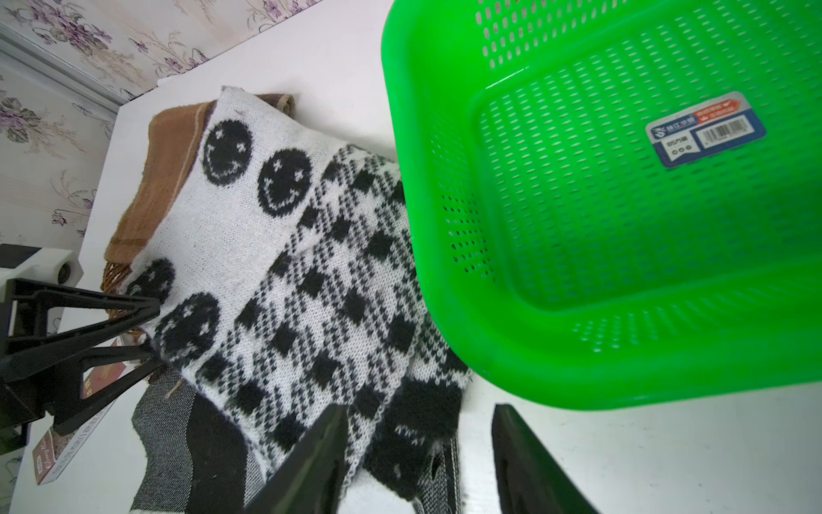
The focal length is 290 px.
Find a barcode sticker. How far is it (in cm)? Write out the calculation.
Position in the image: (717, 125)
Edge pixels: (696, 105), (714, 154)
Size in pixels = √((714 − 696)² + (154 − 105)²) = 52 px
Physical size ≈ 3.5 cm
Depth = focal length × physical size / size in pixels = 290 × 3.5 / 52 = 19.5 cm
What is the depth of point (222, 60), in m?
0.460
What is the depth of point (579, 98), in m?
0.230
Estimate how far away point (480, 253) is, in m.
0.200
